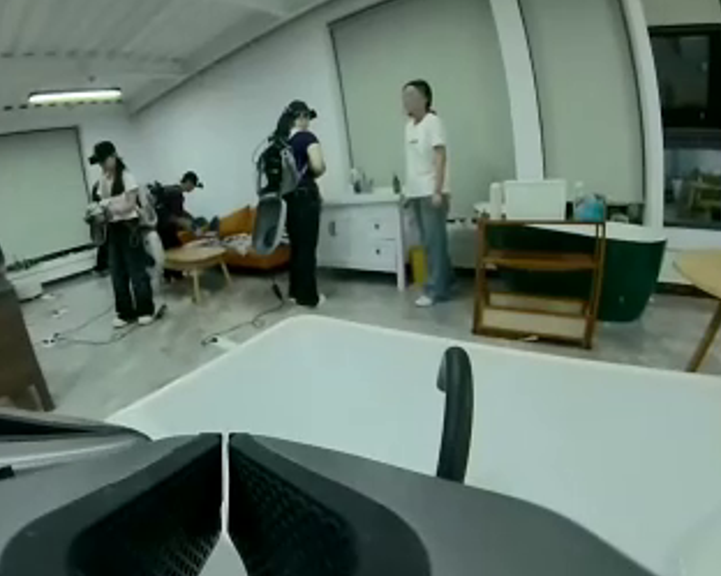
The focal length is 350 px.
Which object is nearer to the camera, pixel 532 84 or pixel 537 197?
pixel 537 197

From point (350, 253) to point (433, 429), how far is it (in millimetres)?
2149

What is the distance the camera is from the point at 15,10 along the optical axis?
1305 millimetres

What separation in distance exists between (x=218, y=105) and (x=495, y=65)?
9.989 ft

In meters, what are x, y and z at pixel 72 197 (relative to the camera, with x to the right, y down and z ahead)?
(-4.174, -1.338, 3.896)

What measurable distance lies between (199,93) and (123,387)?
12.481 ft

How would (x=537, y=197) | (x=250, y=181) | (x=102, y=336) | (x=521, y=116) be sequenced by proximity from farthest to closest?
(x=250, y=181)
(x=521, y=116)
(x=102, y=336)
(x=537, y=197)

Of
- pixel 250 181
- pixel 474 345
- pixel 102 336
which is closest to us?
pixel 474 345

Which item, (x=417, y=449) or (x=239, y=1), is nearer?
(x=417, y=449)

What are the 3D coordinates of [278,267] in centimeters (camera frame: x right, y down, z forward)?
(-83.1, -21.1, 356.1)

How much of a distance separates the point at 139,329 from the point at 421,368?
2.287m

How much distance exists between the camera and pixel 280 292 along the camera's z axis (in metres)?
2.822

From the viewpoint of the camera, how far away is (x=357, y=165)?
131.00 inches

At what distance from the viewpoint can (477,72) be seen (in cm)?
266.0

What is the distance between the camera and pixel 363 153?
3.265m

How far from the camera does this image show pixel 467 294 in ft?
8.924

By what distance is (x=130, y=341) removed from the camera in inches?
84.88

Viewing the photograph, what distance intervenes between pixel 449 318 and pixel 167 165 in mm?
4329

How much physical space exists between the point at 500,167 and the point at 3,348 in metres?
3.549

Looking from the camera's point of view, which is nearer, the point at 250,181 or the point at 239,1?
the point at 239,1

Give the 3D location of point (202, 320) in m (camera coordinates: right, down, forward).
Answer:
(-1.188, 0.267, 2.490)

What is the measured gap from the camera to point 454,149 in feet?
9.678

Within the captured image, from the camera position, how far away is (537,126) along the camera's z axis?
2547 millimetres
